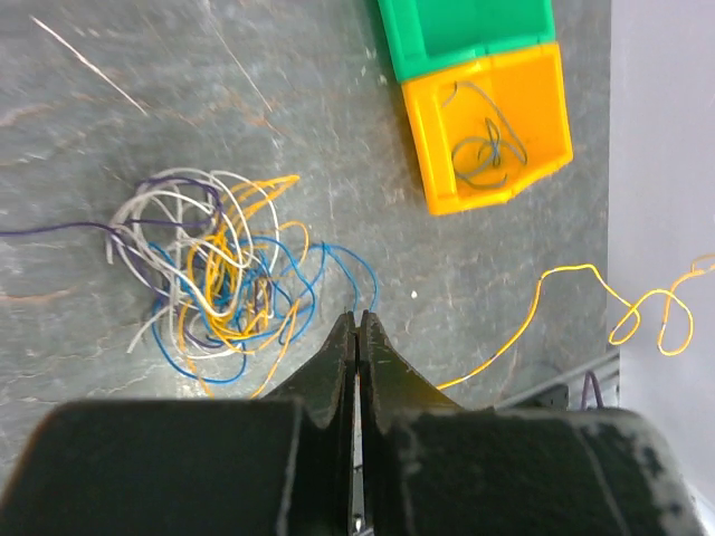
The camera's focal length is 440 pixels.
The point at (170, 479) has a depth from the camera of 3.0 cm.
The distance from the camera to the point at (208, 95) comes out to 29.7 cm.
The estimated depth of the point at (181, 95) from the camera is 28.6 cm.
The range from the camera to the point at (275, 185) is 33.2 cm.
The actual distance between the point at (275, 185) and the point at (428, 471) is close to 32.0 cm.
